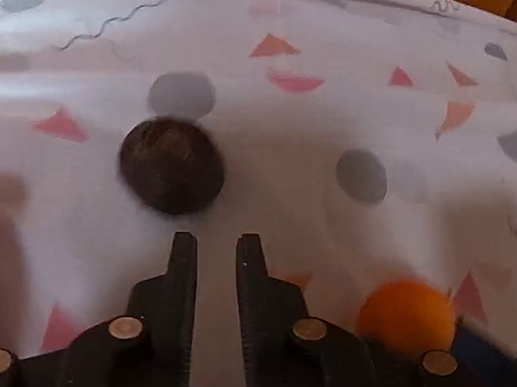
Does the dark brown round fruit at (172,164) measure less than 0.03 m from side to side?
no
How far does the camera sit from the dark brown round fruit at (172,164), in metres?
About 0.161 m.
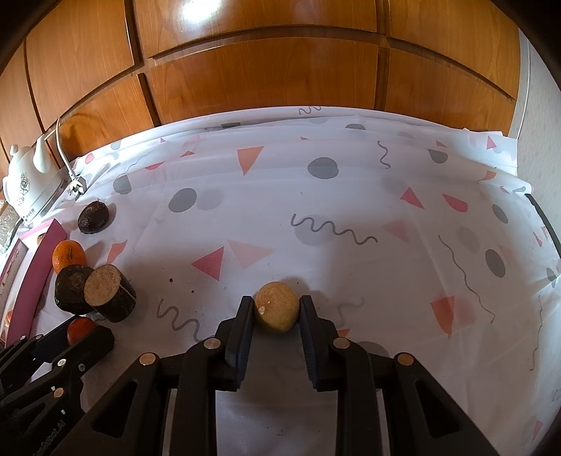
Does the small brown round fruit at (277,306) measure less than 0.048 m from side to side?
yes
How far does the camera sit from the small brown round fruit at (277,306), in metres?
About 0.105 m.
